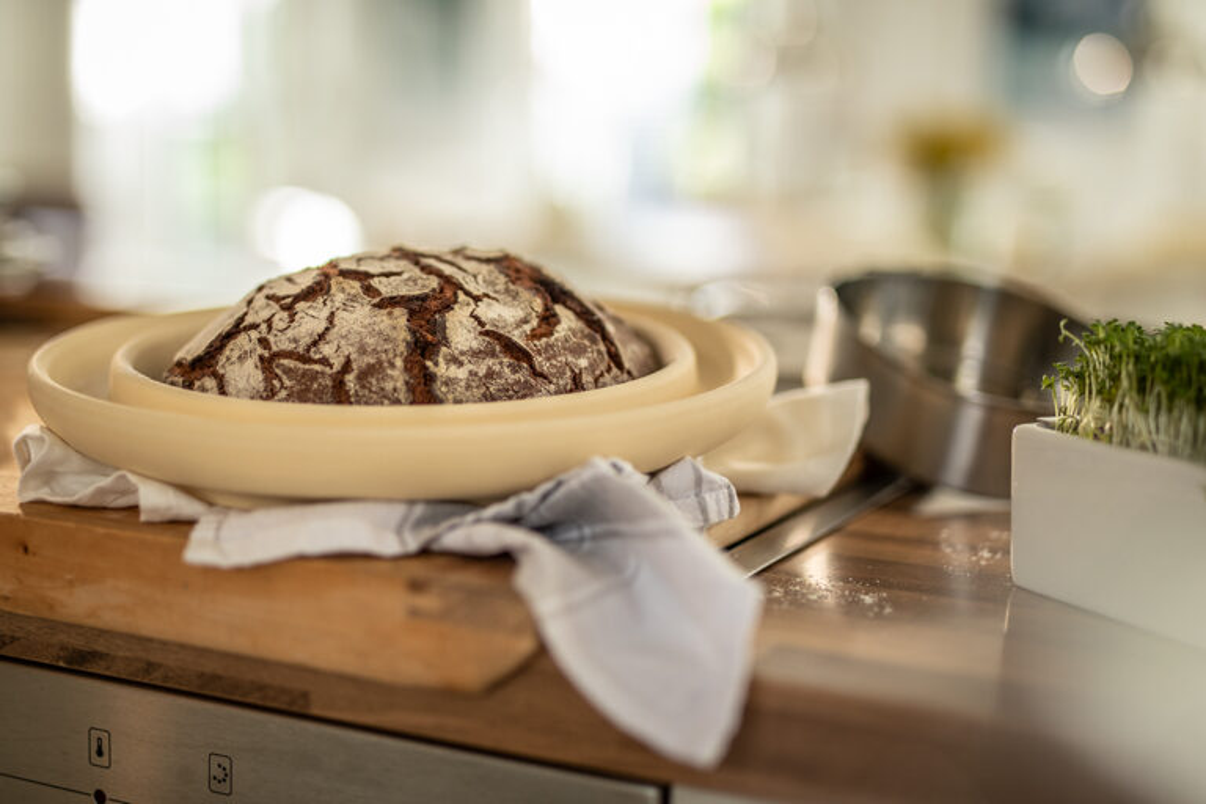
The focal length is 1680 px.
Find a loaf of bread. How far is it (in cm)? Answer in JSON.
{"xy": [413, 336], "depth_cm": 83.0}
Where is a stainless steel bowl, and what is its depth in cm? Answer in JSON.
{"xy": [941, 369], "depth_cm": 122.1}
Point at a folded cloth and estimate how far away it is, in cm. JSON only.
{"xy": [561, 551], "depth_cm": 75.1}
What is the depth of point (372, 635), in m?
0.74
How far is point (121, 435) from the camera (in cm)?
79.0
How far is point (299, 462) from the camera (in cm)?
75.9
